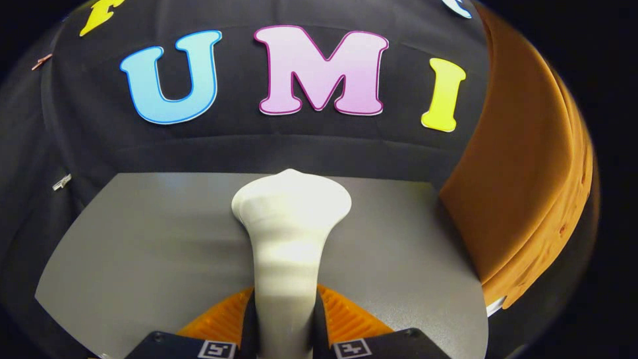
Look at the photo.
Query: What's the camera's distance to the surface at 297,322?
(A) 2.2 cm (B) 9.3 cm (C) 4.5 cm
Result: (B)
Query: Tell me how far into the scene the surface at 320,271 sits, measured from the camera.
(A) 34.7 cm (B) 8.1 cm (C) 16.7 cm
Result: (C)
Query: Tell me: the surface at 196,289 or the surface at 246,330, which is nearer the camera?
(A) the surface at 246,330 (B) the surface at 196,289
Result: (A)
